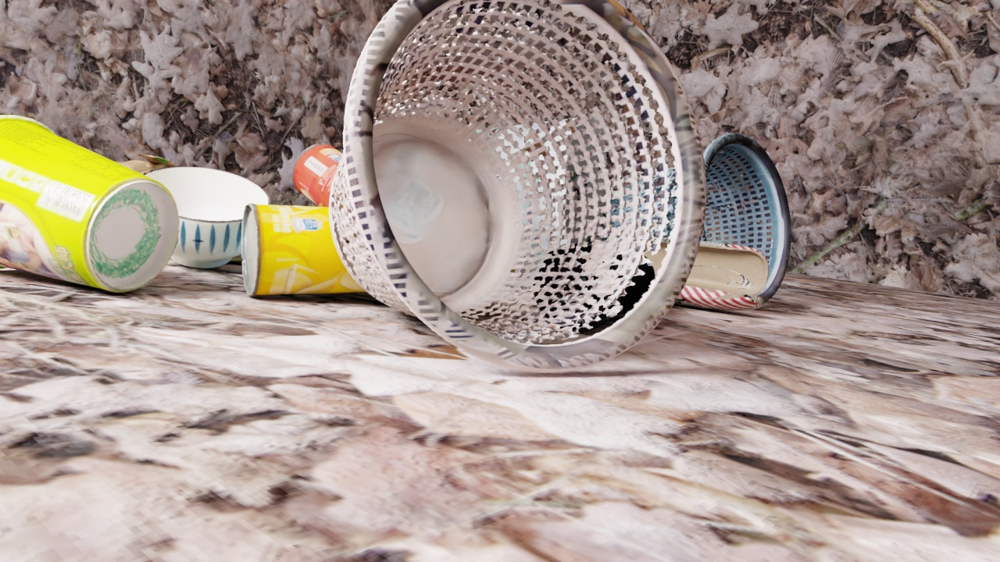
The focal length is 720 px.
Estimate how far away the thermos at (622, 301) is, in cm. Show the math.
Edge pixels: (545, 262), (665, 246)
Real size across the line of sight ≈ 11.0 cm
Apparent size = √((665 - 545)² + (262 - 246)²) = 121 px
Distance from the camera = focal length × real size / apparent size = 720 × 11.0 / 121 = 65.5 cm
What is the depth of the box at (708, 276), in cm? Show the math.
Edge pixels: (646, 255), (768, 269)
Real size across the line of sight ≈ 14.4 cm
Apparent size = √((768 - 646)² + (269 - 255)²) = 123 px
Distance from the camera = focal length × real size / apparent size = 720 × 14.4 / 123 = 84.3 cm
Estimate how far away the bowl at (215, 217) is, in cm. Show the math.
Edge pixels: (147, 174), (268, 203)
Real size across the line of sight ≈ 11.7 cm
Apparent size = √((268 - 147)² + (203 - 174)²) = 124 px
Distance from the camera = focal length × real size / apparent size = 720 × 11.7 / 124 = 67.9 cm
